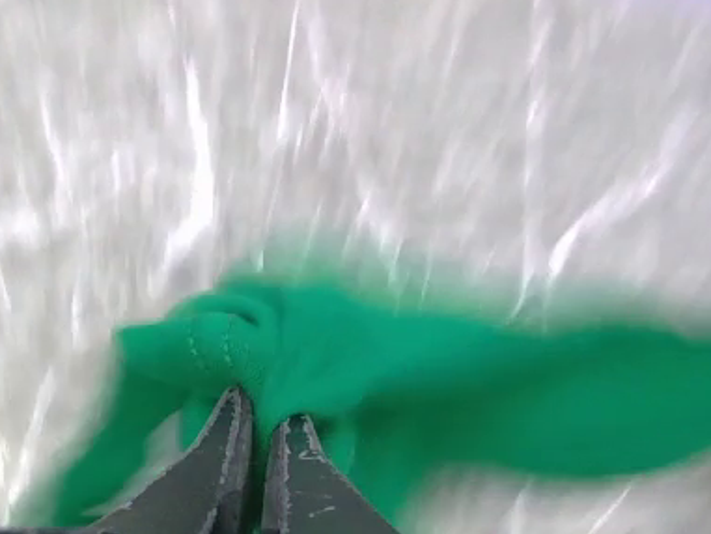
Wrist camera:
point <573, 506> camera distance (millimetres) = 476
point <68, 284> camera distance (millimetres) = 390
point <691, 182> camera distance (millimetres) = 649
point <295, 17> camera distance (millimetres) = 529
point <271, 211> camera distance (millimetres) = 462
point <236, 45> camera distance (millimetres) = 498
